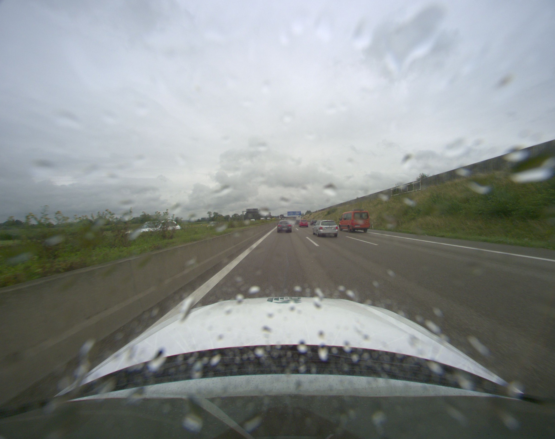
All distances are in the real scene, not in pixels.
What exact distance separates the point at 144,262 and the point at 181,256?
1.27m

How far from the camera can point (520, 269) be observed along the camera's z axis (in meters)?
5.92

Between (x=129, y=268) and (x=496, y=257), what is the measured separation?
11.3m

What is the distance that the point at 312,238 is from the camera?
54.3 ft

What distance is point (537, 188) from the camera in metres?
14.9

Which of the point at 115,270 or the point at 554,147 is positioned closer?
the point at 115,270

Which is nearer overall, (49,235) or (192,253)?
(49,235)

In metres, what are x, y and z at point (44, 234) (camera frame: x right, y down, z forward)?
(-4.61, 0.31, 4.04)

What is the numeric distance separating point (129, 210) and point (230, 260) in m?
3.53

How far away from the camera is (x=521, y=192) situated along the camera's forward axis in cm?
1717

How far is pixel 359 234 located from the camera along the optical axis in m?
19.8

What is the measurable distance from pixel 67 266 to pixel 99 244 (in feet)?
8.83

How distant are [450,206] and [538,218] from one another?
28.4 ft

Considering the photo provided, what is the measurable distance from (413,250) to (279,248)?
6.34 meters

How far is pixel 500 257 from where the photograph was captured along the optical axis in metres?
7.79

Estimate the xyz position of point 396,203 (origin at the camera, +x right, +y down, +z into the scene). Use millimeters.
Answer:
(21661, -2669, 39105)

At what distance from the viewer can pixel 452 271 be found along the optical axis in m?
5.81

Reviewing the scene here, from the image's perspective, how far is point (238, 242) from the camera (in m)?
11.1

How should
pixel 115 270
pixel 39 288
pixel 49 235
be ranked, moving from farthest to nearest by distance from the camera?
pixel 49 235 > pixel 115 270 > pixel 39 288

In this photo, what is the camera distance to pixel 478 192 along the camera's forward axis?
20476mm

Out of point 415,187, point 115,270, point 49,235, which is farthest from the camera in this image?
point 415,187

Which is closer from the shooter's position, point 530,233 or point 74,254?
point 74,254

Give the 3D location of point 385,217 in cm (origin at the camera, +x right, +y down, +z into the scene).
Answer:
(1823, -23, 3636)
